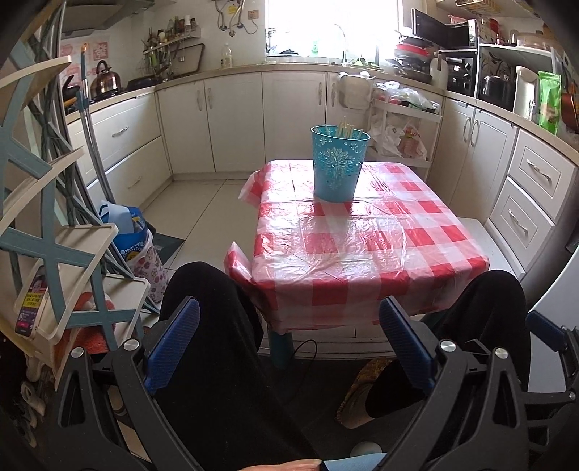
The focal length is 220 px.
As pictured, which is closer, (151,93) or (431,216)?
(431,216)

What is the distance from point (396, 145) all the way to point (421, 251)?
2.878ft

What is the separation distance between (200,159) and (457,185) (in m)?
1.640

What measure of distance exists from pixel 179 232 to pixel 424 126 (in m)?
1.546

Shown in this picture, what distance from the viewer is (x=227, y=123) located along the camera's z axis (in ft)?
4.079

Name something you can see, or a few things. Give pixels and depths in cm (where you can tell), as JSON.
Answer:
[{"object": "patterned bag", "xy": [134, 250], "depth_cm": 60.3}, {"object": "teal bin", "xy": [339, 163], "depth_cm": 44.3}, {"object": "kettle", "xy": [105, 76]}, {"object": "desk", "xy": [362, 254], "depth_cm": 37.6}, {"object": "rack", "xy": [54, 254]}]

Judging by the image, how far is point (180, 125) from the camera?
1247 mm

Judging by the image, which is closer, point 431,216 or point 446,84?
point 431,216

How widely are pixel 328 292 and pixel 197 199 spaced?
4.096 ft

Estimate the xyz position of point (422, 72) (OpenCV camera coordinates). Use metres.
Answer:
(0.813, -0.986, 0.891)

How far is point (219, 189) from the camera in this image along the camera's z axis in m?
1.433

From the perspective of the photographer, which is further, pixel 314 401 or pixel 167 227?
pixel 167 227

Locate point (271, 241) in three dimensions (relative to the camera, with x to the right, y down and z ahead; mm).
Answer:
(-30, 10, 401)

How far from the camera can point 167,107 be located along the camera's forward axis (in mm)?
1156

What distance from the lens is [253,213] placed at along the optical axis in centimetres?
122.2

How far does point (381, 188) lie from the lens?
22.49 inches

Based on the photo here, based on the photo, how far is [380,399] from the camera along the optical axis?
1.122 feet

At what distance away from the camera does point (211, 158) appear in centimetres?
141.2
